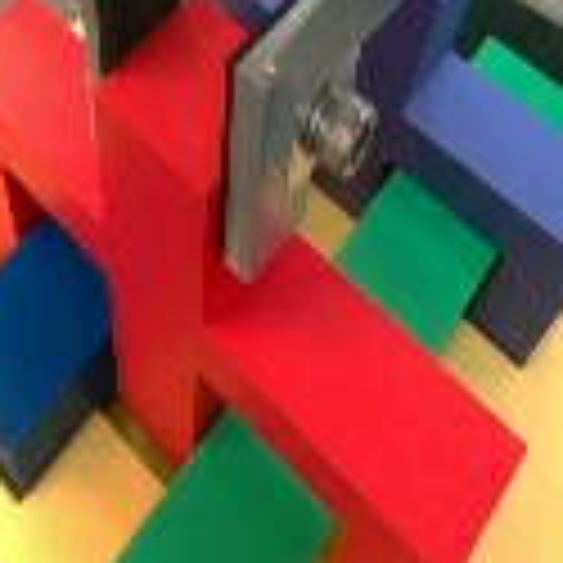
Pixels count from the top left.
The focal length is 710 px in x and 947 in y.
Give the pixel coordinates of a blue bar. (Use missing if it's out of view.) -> (x=38, y=331)
